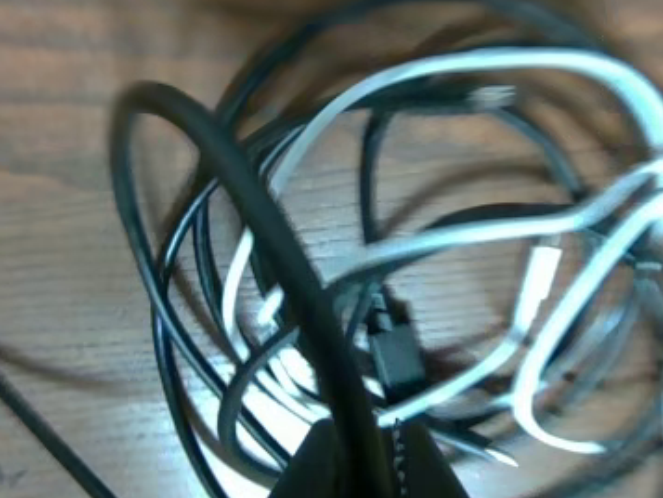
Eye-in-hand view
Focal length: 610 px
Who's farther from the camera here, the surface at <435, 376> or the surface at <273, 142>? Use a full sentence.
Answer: Comparing the surface at <273, 142> and the surface at <435, 376>, the more distant object is the surface at <435, 376>.
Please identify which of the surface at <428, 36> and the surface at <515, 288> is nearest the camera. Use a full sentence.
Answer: Between the surface at <428, 36> and the surface at <515, 288>, the lens is nearest to the surface at <428, 36>.
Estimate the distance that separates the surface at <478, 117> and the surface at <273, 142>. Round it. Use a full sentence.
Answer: Going straight from the surface at <478, 117> to the surface at <273, 142> covers 0.06 m.
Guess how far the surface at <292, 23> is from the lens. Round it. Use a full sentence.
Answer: The depth of the surface at <292, 23> is 0.16 m.
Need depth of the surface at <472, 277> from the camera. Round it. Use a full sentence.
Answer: The camera sees the surface at <472, 277> at a depth of 0.18 m.
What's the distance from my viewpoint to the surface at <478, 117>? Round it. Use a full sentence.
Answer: In camera coordinates, the surface at <478, 117> has a depth of 0.17 m.
